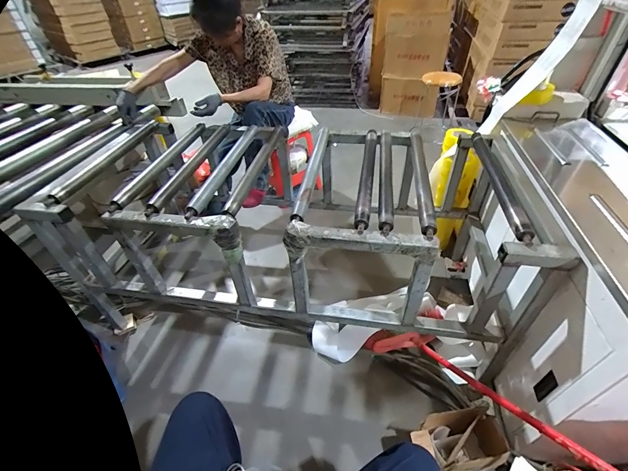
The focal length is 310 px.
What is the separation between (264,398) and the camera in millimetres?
1151

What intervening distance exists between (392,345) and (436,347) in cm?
17.6

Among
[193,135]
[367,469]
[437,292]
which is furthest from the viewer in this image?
[437,292]

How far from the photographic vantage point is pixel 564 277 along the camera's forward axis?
27.76 inches

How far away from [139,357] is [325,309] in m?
0.89

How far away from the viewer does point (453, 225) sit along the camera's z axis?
58.82 inches

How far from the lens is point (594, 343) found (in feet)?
2.07

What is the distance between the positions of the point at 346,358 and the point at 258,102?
1.13 metres

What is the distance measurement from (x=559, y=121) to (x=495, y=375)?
94.1 centimetres

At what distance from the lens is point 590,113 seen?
1.15m

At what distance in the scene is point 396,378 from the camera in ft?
3.69

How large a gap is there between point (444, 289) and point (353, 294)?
41.5cm

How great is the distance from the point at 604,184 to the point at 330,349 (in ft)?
3.34

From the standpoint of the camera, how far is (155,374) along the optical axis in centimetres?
128.2

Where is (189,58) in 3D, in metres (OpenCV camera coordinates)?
(-0.565, -0.806, 1.418)

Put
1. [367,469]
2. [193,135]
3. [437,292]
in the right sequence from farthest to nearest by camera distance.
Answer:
1. [437,292]
2. [193,135]
3. [367,469]

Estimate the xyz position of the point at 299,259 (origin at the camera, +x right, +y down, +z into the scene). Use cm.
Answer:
(-3.8, 6.6, 83.4)

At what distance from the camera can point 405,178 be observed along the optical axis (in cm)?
130.6

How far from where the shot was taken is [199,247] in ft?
5.74

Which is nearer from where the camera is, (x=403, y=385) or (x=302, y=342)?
(x=403, y=385)

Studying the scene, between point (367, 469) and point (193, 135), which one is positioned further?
point (193, 135)

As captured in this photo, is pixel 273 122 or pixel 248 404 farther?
pixel 273 122

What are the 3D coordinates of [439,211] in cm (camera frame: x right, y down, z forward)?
(56.1, -10.8, 137.4)
